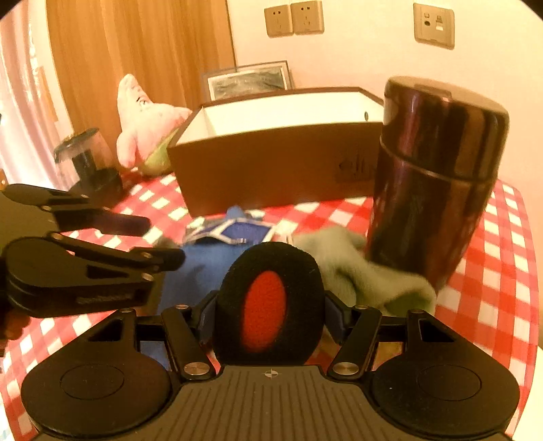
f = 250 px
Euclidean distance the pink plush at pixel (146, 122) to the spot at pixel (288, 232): 349 mm
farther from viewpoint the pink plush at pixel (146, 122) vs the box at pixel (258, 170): the pink plush
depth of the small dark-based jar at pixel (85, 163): 366 mm
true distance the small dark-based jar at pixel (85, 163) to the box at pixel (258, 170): 331 mm
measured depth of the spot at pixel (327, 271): 166 mm
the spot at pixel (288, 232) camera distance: 318 mm
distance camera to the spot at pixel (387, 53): 382 mm
